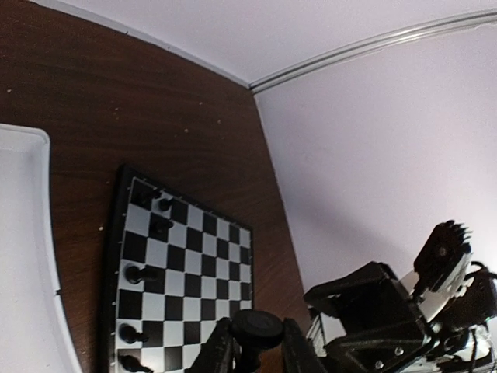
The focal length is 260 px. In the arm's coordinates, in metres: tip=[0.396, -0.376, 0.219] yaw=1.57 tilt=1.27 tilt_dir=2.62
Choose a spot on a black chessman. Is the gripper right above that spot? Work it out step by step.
Black chessman: pixel (135, 275)
Going straight down, the gripper lands at: (68, 309)
Error right in the image ≈ 0.056 m
Error up in the image ≈ 0.050 m
Image right, in the arm's axes = (cos(yaw), sin(yaw)) = (cos(1.57), sin(1.57)) = (0.001, 1.000)
Image up, in the arm's axes = (-sin(yaw), cos(yaw)) = (-1.000, 0.001)
Move = error right × image right + error up × image up = 0.056 × (0.001, 1.000) + 0.050 × (-1.000, 0.001) = (-0.050, 0.056) m
Goal = tip + move = (0.396, -0.376) + (-0.050, 0.056) = (0.346, -0.320) m
Length of the move = √((-0.050)² + 0.056²) = 0.075 m
Lined up (within 0.02 m)? 0.075 ≥ 0.02, so no
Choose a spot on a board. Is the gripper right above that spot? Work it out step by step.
Board: pixel (196, 249)
Going straight down, the gripper lands at: (68, 309)
Error right in the image ≈ 0.150 m
Error up in the image ≈ 0.113 m
Image right, in the arm's axes = (cos(yaw), sin(yaw)) = (cos(1.57), sin(1.57)) = (0.001, 1.000)
Image up, in the arm's axes = (-sin(yaw), cos(yaw)) = (-1.000, 0.001)
Move = error right × image right + error up × image up = 0.150 × (0.001, 1.000) + 0.113 × (-1.000, 0.001) = (-0.113, 0.150) m
Goal = tip + move = (0.396, -0.376) + (-0.113, 0.150) = (0.283, -0.226) m
Length of the move = √((-0.113)² + 0.150²) = 0.188 m
Lined up (within 0.02 m)? 0.188 ≥ 0.02, so no
